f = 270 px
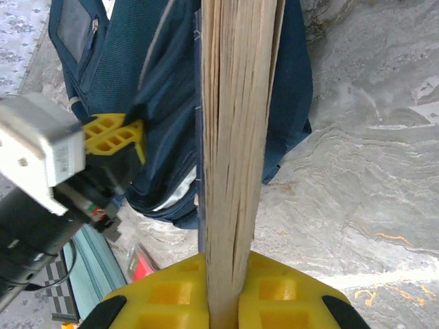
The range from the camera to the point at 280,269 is 3 inches.
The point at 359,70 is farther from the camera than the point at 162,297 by 6 inches.
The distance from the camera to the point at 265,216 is 11 inches.
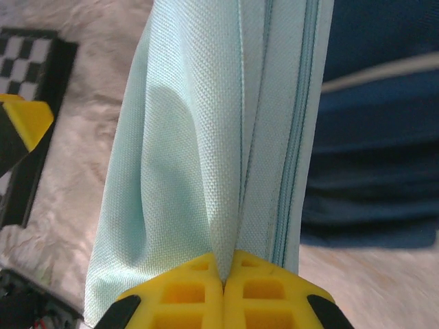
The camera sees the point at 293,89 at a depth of 4 inches.
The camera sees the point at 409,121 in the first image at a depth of 8 inches.
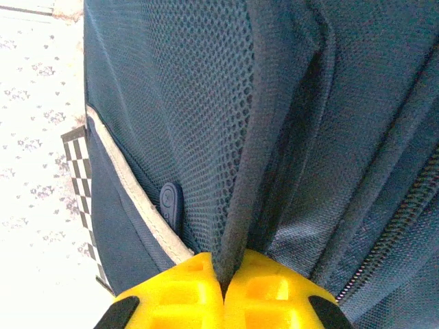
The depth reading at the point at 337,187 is 4 inches.
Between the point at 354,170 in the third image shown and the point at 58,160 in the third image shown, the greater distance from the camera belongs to the point at 58,160 in the third image shown.
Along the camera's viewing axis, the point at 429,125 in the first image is 7 inches out.
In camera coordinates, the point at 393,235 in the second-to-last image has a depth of 10 inches.
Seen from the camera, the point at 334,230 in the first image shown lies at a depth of 9 inches.
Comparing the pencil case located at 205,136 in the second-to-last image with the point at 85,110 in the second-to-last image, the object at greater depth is the point at 85,110 in the second-to-last image.
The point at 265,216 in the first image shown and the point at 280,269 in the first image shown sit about 8 inches from each other.
